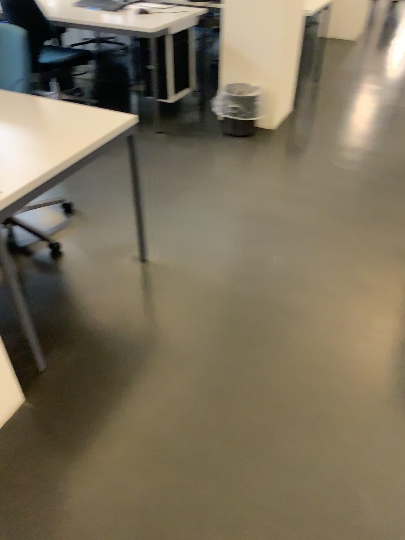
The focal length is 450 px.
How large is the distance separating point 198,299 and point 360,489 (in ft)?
3.25

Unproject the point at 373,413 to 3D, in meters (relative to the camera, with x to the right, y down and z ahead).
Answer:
(0.61, 0.53, 1.60)

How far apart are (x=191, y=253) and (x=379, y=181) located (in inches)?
57.0

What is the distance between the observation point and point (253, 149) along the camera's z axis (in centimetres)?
330

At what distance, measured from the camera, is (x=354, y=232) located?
250cm

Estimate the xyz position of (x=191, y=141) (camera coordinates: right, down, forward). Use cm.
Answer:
(-7, -93, 341)

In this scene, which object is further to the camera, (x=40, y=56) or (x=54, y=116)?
(x=40, y=56)

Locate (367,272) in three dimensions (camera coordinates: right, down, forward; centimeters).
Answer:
(82, 4, 222)

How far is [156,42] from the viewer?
3.36 meters

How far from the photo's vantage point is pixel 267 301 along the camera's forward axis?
6.74ft

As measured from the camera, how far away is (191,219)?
2.58 meters

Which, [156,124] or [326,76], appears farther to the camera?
[326,76]

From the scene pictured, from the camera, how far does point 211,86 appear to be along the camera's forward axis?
4074 mm

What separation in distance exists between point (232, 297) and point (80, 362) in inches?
28.6

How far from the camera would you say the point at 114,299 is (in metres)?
2.05

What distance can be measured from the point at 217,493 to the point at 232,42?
10.0 ft

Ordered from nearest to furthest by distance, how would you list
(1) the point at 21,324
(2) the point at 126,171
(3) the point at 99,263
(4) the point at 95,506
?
(4) the point at 95,506 → (1) the point at 21,324 → (3) the point at 99,263 → (2) the point at 126,171

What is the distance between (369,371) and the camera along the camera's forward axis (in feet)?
5.73

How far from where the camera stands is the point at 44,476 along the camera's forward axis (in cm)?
141

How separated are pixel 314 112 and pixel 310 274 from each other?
2225 millimetres

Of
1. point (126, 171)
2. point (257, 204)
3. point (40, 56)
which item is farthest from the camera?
point (40, 56)

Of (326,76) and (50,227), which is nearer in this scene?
(50,227)

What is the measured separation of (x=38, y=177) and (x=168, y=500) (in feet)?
3.56
